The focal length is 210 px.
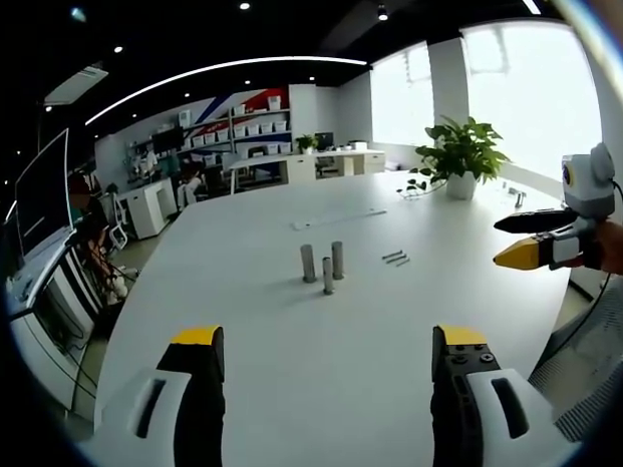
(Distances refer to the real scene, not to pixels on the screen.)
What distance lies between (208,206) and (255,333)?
30.61 inches

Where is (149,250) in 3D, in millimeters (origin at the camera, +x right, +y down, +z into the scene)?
(-2264, 221, 2328)

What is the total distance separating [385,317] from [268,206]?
0.61m

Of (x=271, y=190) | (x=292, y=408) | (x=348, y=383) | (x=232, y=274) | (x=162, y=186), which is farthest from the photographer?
(x=162, y=186)

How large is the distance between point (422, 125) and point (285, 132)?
3463mm

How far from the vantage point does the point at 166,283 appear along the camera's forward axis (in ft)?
1.23

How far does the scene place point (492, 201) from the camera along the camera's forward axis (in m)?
0.70

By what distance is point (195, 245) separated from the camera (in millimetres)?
536

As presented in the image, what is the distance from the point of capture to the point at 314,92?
4.86 m

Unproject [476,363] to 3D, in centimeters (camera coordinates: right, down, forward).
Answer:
(6.9, 5.5, 5.6)

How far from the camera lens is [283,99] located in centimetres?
484.4

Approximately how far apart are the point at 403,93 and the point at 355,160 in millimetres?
1594

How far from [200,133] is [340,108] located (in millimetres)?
3845

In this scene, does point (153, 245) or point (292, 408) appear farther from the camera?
point (153, 245)

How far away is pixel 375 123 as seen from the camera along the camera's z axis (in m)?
3.95

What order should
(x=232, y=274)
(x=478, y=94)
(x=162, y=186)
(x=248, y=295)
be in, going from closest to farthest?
(x=248, y=295) < (x=232, y=274) < (x=478, y=94) < (x=162, y=186)

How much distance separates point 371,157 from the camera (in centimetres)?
326.5

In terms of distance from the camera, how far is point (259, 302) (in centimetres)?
32.2

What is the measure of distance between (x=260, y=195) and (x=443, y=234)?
77.7 cm

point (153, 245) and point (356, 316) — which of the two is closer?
point (356, 316)

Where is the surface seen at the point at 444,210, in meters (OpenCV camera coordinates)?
(0.455, -0.079, 0.621)

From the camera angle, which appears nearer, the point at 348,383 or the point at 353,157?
the point at 348,383

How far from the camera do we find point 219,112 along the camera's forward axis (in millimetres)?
4516
